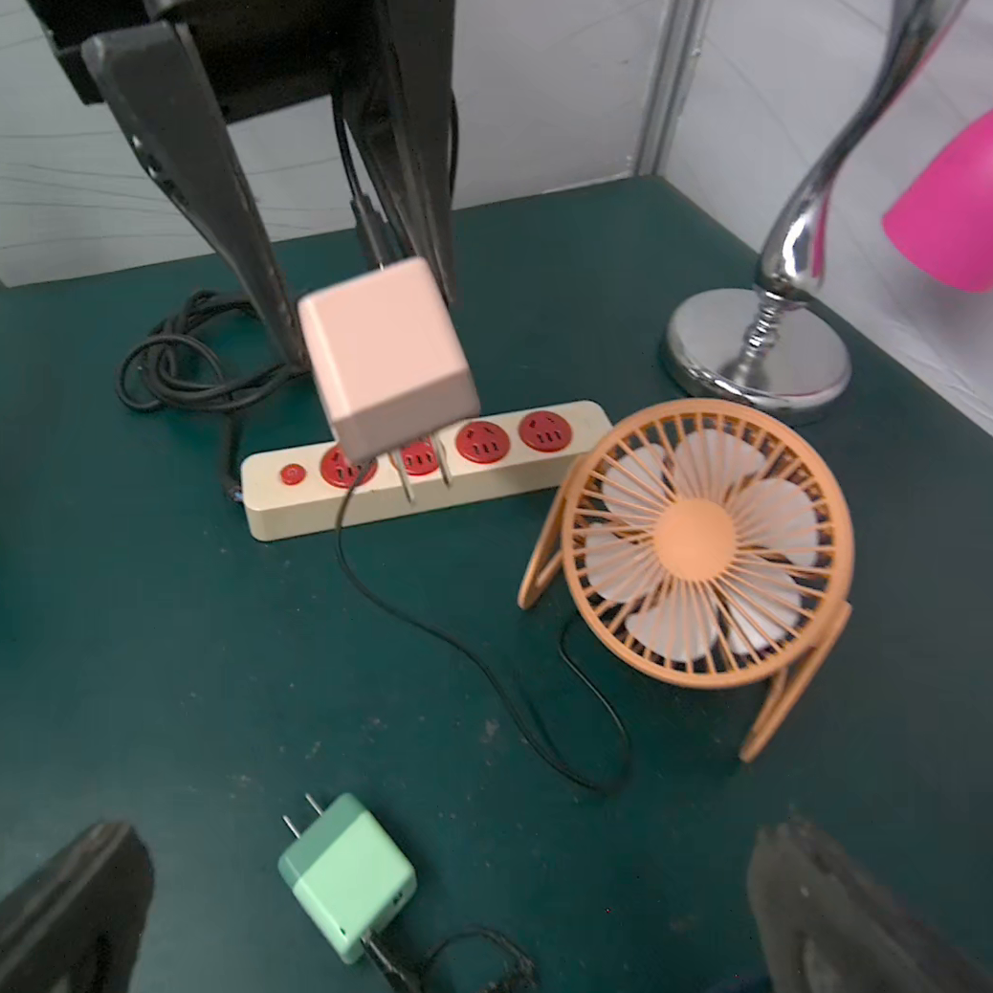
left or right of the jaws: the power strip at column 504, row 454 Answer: right
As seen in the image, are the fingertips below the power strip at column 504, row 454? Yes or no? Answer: Yes.
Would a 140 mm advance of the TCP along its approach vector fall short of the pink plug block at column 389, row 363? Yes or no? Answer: No.
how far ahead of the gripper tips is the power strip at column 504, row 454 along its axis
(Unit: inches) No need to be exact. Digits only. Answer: 13
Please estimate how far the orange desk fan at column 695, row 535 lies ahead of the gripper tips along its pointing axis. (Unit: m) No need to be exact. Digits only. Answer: 0.22
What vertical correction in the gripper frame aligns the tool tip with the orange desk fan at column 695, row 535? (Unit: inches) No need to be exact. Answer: 3 down
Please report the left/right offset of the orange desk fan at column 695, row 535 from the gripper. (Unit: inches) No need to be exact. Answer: 5 to the right
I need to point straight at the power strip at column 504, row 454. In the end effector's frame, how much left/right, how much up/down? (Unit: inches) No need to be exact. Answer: 2 to the right / 3 down
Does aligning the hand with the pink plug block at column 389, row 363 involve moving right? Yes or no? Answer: No.
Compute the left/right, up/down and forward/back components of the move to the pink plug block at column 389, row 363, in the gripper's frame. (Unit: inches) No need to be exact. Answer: 1 to the left / 2 up / 4 forward
